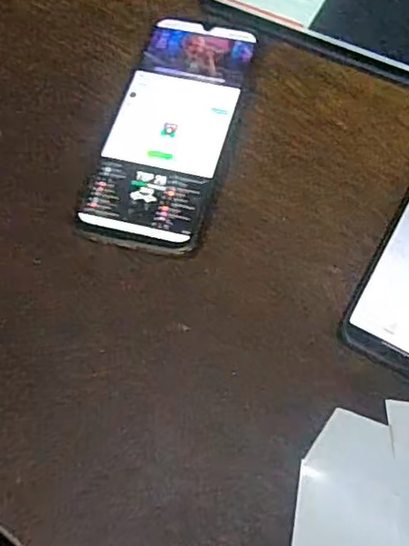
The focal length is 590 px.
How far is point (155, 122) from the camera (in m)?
0.375
